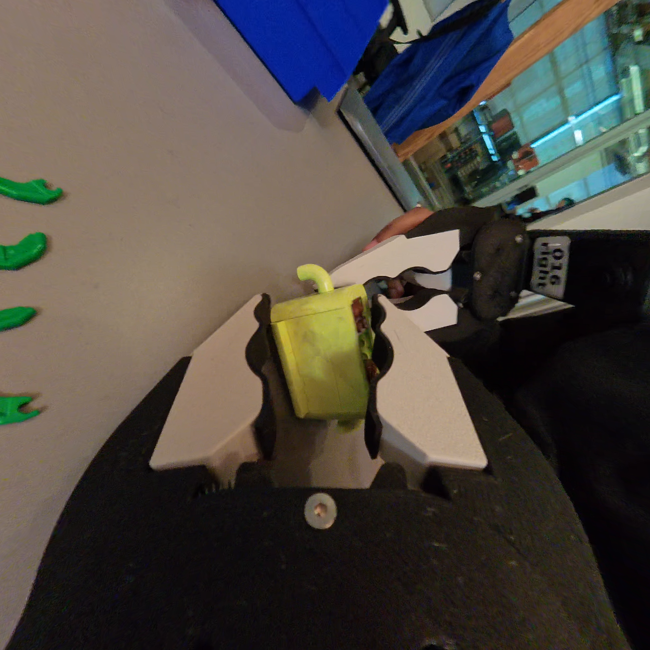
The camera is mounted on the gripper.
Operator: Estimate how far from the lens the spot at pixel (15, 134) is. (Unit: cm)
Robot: 9.9 cm
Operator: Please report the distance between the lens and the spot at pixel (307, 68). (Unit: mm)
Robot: 237 mm
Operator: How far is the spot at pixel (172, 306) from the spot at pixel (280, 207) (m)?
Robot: 0.116 m
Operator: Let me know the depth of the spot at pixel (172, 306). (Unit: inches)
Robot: 4.8 in
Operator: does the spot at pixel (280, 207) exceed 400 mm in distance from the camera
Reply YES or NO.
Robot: NO
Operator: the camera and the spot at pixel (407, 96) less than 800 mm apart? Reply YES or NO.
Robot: NO
